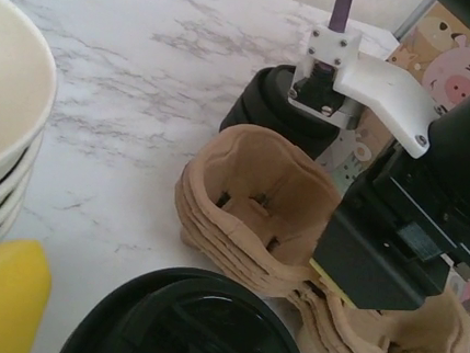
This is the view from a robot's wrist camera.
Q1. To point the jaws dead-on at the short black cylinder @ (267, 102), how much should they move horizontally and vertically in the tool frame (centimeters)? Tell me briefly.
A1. The gripper should go 0.1 centimeters right and 7.6 centimeters down.

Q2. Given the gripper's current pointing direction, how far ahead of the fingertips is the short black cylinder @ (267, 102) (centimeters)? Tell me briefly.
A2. Estimated 24.3 centimeters.

